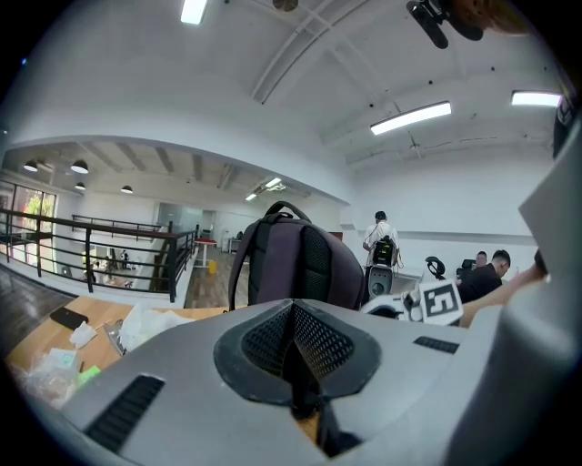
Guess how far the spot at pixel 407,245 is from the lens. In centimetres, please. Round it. Roughly 241 cm from the viewpoint.
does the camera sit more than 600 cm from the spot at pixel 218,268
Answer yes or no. No.
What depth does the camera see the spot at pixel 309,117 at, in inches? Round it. It's roughly 87 in from the lens.
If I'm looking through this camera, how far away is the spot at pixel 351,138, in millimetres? Maybe 2471 mm.
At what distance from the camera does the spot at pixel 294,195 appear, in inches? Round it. The spot at pixel 294,195 sits about 188 in away.
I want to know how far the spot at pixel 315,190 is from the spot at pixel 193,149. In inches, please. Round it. Roughly 89 in.
